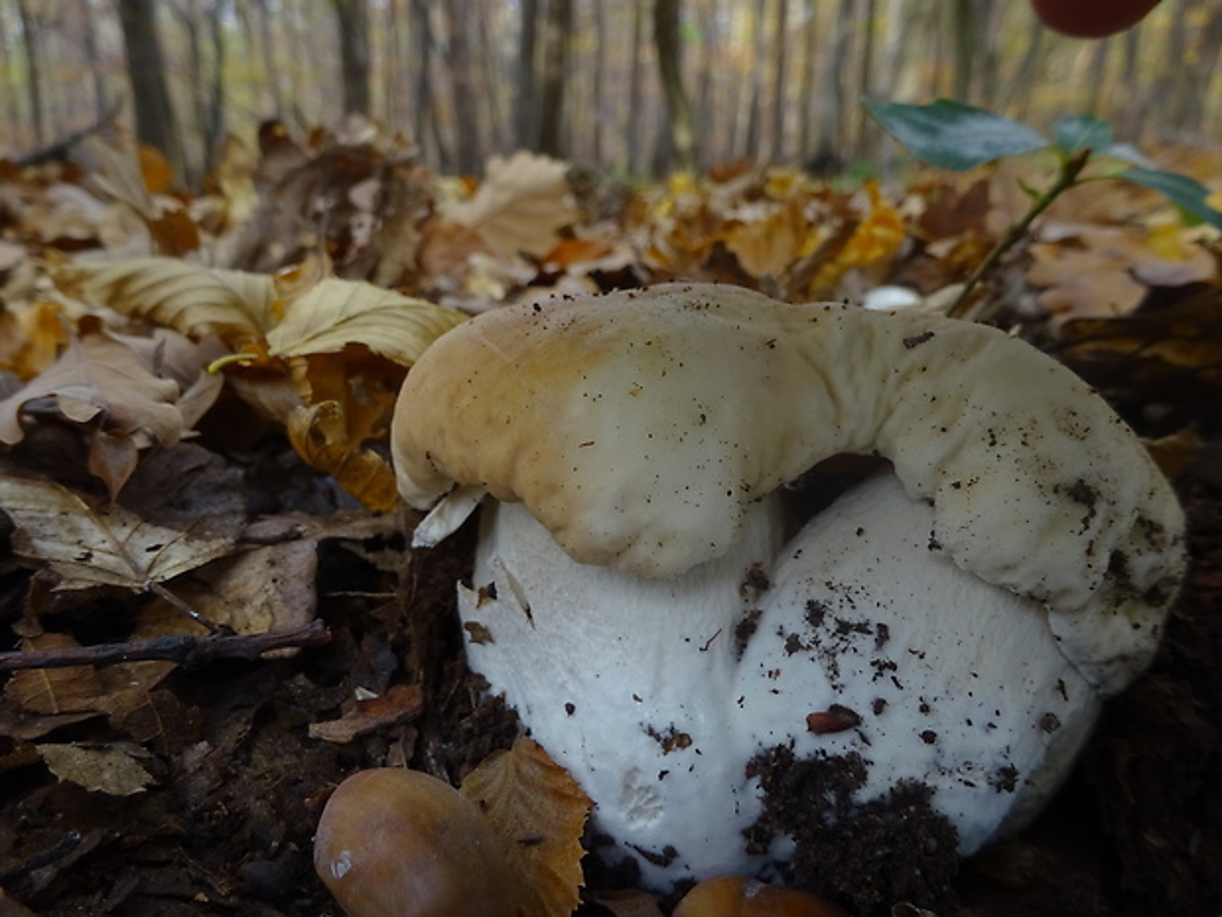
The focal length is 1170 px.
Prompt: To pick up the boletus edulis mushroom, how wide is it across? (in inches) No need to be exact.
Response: Around 5 inches.

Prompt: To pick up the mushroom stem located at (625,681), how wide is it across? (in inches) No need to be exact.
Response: Around 2 inches.

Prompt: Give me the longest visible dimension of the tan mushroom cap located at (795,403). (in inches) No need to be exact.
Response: Around 5 inches.

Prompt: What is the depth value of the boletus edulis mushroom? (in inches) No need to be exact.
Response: Around 8 inches.

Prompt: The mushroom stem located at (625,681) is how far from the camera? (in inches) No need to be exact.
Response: Around 8 inches.

